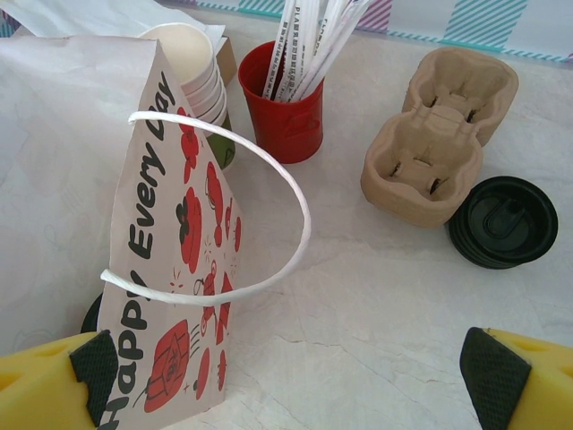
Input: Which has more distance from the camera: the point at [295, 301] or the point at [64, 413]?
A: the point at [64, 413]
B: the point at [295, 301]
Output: B: the point at [295, 301]
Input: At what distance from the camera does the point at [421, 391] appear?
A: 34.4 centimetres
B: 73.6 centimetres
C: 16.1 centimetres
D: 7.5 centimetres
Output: A: 34.4 centimetres
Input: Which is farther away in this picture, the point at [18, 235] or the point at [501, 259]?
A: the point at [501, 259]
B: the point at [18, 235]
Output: A: the point at [501, 259]
